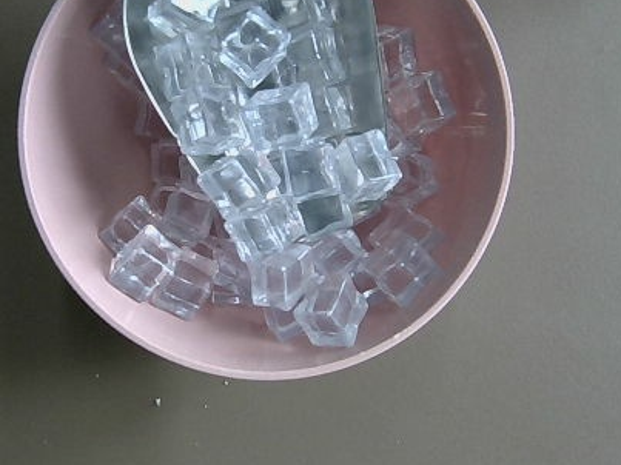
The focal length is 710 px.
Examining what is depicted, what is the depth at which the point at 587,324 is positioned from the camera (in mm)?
392

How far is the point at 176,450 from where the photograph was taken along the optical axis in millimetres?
373

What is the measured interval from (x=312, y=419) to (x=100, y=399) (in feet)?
0.368

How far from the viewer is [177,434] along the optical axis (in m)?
0.374

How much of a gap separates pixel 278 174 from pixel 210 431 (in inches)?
6.27

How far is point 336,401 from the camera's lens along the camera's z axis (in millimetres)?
381

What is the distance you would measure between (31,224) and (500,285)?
0.826 feet

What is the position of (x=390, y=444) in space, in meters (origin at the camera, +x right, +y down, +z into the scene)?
(0.042, 0.112, 0.382)

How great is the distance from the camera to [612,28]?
0.395 metres

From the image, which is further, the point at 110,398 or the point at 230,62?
the point at 110,398

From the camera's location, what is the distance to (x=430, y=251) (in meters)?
0.312

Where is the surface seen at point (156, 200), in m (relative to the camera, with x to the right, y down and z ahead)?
(-0.076, -0.016, 0.348)

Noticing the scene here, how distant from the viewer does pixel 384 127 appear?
29.6 cm

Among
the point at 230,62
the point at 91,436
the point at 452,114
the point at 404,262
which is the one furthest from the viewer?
the point at 91,436

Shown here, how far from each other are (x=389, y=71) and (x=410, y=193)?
0.058 meters

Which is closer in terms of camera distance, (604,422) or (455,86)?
(455,86)

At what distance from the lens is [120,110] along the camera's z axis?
34.3cm

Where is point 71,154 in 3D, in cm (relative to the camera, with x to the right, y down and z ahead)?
(-10.7, -3.5, 31.2)

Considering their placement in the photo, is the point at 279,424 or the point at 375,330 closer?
the point at 375,330

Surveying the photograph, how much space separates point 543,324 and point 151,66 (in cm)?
24.4

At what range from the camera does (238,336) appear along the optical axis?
1.047 feet

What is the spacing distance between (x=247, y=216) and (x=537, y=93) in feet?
0.624

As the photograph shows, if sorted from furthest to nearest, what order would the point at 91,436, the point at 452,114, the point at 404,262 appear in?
1. the point at 91,436
2. the point at 452,114
3. the point at 404,262
